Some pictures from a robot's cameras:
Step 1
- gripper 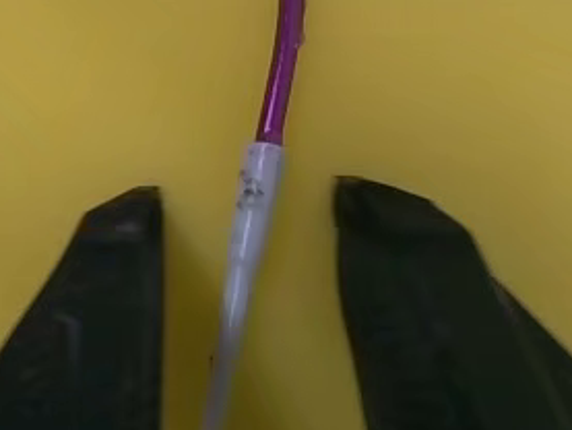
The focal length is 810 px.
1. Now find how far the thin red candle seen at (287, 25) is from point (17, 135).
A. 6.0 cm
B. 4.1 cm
B
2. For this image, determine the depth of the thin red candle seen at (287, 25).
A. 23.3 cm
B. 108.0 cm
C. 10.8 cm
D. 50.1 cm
C
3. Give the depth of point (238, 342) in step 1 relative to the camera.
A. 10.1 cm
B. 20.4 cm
A
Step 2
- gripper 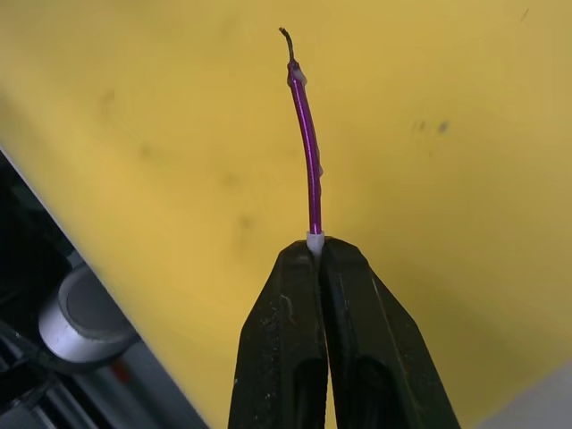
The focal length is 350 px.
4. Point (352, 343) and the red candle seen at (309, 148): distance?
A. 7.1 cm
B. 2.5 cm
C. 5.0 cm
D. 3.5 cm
C
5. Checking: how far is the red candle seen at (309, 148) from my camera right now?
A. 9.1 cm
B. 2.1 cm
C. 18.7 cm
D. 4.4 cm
A
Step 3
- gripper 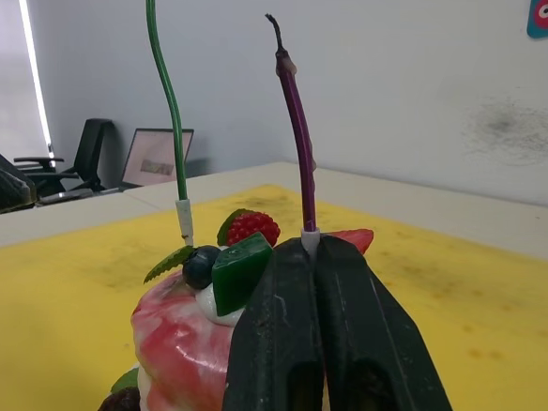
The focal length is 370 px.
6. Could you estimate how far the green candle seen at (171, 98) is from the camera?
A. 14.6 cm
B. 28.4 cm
A
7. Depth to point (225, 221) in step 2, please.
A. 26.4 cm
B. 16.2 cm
B
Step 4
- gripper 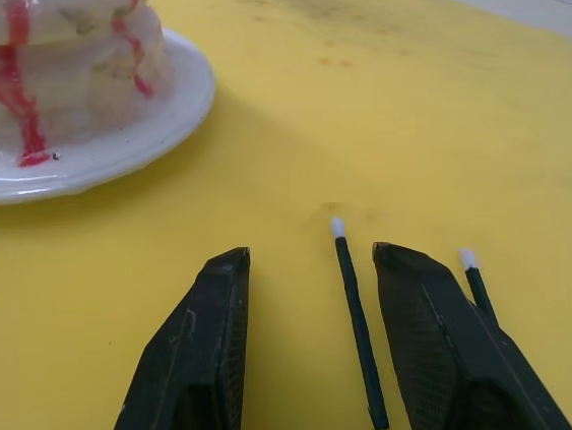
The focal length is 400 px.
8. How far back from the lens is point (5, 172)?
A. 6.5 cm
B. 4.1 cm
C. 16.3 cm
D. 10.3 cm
D
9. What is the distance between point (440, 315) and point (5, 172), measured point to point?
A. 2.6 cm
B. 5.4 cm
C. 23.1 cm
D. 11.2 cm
D
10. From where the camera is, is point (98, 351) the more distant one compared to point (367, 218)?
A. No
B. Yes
A
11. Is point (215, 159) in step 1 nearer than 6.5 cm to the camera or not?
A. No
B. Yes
A
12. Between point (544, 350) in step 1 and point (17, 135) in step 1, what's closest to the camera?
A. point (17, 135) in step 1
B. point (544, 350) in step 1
B
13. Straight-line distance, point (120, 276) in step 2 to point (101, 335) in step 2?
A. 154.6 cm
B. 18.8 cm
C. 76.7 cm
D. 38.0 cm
B
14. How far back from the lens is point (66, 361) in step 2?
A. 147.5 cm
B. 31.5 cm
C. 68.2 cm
B
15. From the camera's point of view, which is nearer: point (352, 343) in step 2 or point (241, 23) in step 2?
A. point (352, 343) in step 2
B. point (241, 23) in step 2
A
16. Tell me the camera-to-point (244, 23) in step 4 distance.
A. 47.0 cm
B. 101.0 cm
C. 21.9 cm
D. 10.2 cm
C
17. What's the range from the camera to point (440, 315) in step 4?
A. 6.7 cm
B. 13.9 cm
A
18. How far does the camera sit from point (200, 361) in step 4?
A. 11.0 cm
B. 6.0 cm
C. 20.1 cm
B
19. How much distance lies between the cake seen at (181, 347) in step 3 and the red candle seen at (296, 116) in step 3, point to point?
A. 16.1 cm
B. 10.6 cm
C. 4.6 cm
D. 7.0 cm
D
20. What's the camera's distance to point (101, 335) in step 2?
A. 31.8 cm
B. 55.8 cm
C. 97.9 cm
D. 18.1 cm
A
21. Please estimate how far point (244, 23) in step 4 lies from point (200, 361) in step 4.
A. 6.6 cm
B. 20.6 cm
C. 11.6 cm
B
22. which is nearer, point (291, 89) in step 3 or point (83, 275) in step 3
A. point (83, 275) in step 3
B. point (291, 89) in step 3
B
